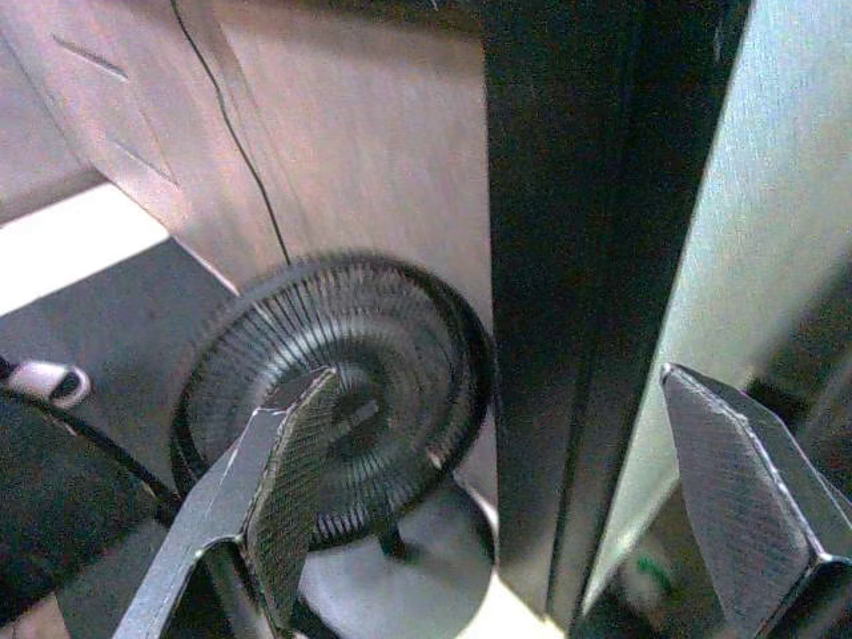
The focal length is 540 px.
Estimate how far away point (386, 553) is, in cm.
85.5
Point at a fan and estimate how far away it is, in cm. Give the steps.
Pixel: (404, 340)
Edge pixels: (205, 336), (463, 452)
Size in pixels = √((463 - 205)² + (452 - 336)²) = 283 px
Actual size ≈ 29.2 cm
Distance from the camera = focal length · actual size / size in pixels = 540 · 29.2 / 283 = 55.7 cm
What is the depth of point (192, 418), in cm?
47.9
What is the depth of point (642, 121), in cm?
26.7
